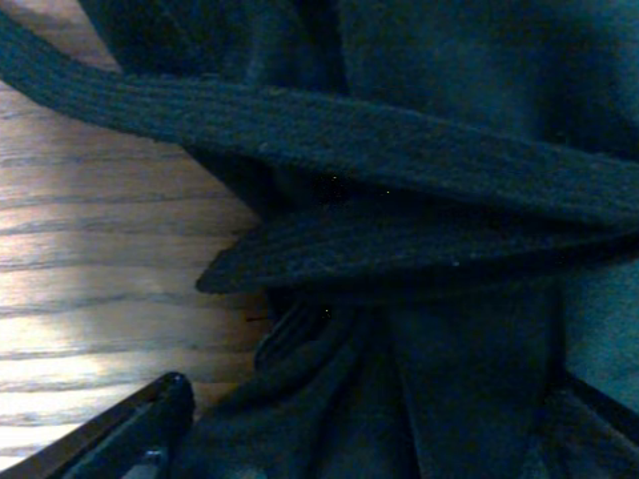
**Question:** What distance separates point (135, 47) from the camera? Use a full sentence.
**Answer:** Measured from the camera, point (135, 47) is 9.5 centimetres away.

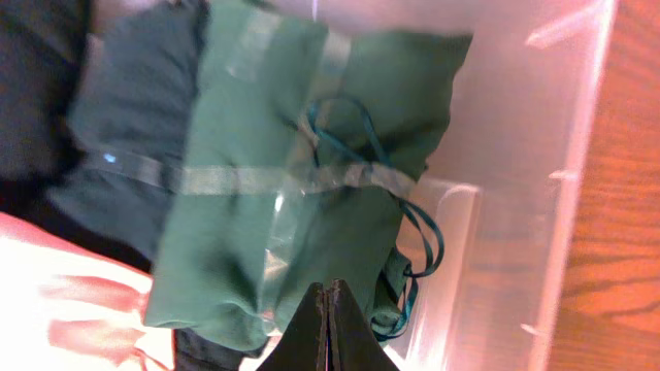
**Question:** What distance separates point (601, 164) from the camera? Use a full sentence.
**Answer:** Measured from the camera, point (601, 164) is 26.6 centimetres away.

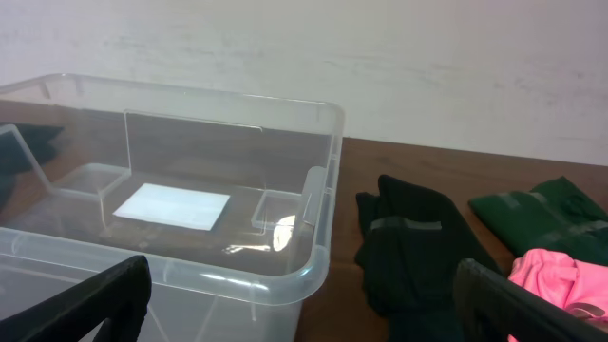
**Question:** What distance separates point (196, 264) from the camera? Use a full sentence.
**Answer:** Measured from the camera, point (196, 264) is 15.4 centimetres away.

